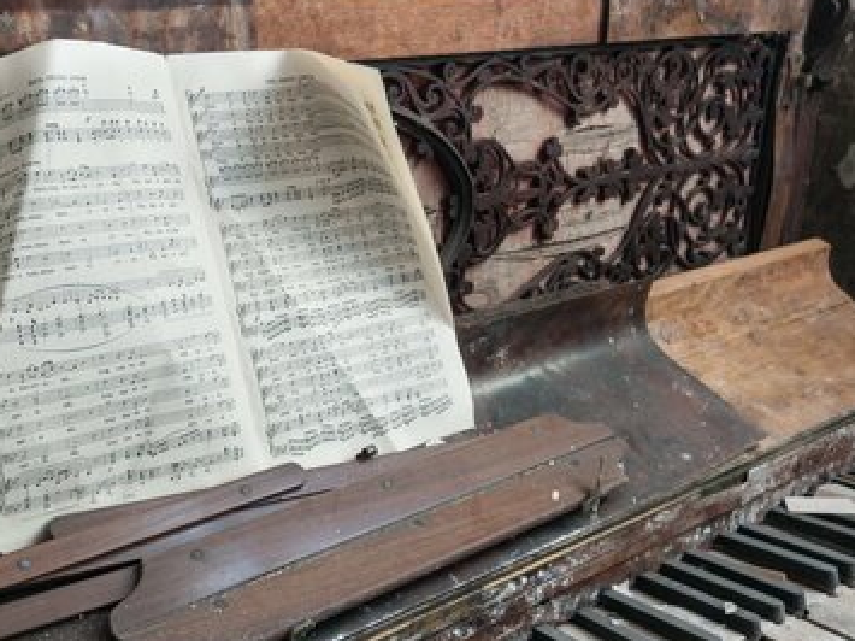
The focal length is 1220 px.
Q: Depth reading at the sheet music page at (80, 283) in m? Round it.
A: approx. 0.72 m
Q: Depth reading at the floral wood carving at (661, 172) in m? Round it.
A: approx. 1.09 m
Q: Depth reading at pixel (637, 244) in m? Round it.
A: approx. 1.10 m
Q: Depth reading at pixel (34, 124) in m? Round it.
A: approx. 0.71 m
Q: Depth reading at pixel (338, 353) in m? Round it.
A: approx. 0.82 m
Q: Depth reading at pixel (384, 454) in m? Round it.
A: approx. 0.82 m
